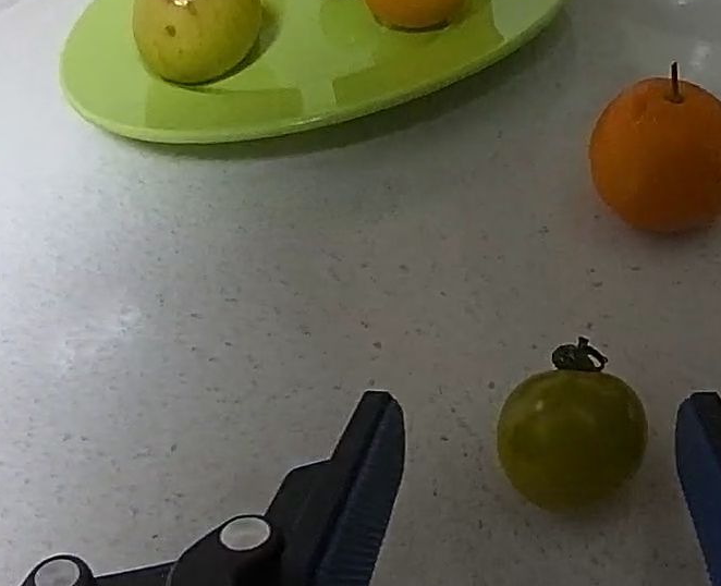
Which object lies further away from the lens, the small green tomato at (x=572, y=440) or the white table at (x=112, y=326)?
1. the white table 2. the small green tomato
1
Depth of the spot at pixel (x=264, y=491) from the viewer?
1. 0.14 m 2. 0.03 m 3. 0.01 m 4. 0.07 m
1
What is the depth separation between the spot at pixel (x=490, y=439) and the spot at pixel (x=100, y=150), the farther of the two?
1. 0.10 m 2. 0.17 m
1
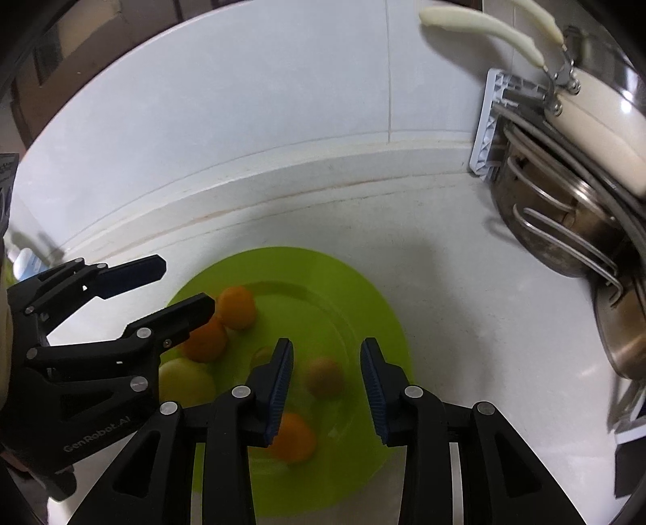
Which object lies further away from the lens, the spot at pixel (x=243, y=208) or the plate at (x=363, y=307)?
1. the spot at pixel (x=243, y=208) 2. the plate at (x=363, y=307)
1
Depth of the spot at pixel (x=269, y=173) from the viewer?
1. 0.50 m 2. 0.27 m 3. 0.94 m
2
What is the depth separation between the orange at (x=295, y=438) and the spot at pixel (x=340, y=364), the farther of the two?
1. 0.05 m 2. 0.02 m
1
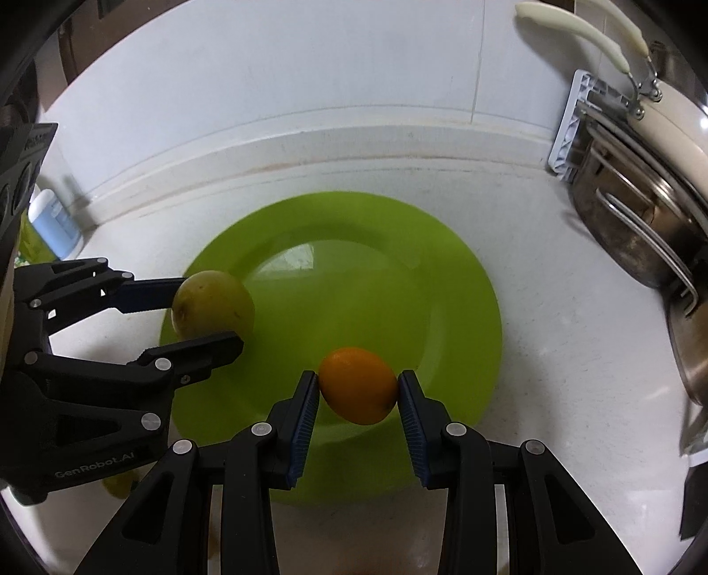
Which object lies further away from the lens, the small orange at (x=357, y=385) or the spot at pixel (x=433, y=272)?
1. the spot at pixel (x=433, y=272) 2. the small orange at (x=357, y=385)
1
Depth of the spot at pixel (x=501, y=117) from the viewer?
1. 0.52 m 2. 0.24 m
2
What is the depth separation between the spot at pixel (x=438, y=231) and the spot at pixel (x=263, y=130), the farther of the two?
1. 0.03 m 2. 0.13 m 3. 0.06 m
3
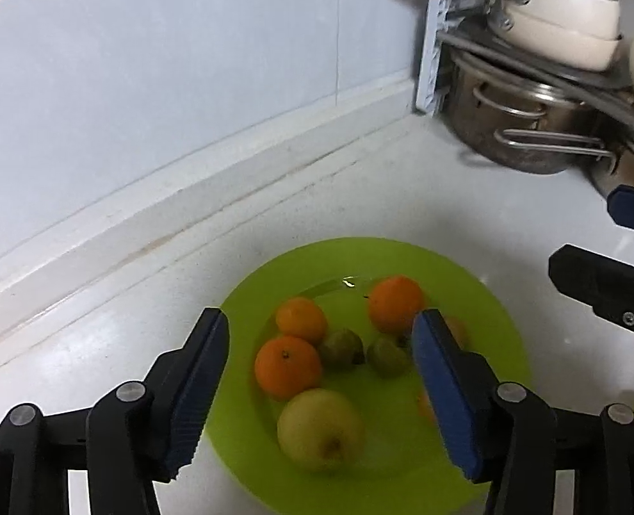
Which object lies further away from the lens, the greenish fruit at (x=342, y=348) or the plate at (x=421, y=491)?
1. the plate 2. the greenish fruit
2
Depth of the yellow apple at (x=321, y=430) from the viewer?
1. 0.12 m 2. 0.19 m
2
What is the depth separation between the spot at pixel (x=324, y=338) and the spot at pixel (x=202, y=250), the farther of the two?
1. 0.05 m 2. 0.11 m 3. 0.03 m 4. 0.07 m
4
